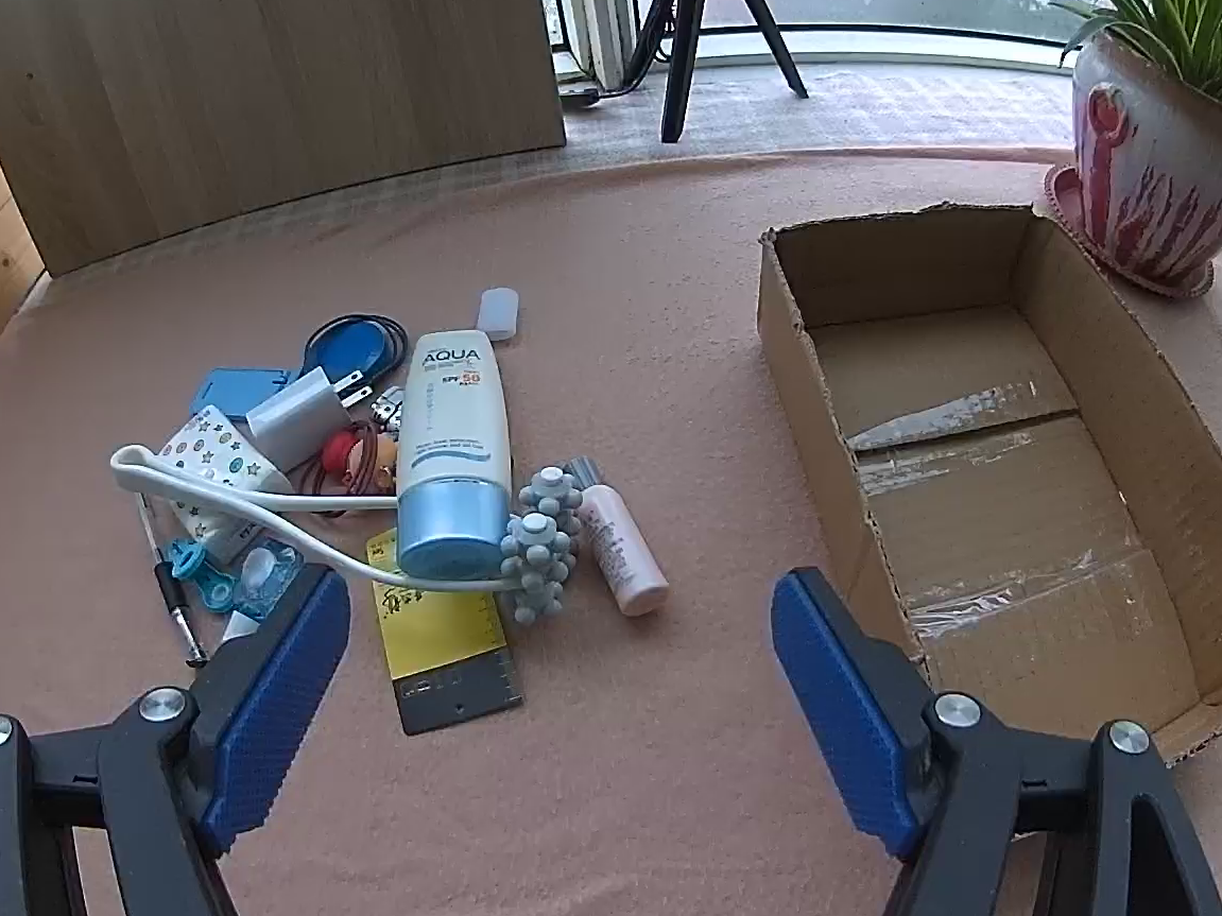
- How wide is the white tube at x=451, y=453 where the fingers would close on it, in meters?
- about 0.045 m
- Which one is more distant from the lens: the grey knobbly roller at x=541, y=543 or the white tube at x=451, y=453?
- the white tube
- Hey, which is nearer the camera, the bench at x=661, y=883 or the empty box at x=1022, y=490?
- the bench
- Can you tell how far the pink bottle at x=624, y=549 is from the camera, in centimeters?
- about 24.1 cm
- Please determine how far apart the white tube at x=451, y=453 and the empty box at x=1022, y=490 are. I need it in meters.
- about 0.249 m
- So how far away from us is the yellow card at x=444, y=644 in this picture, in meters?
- about 0.245 m
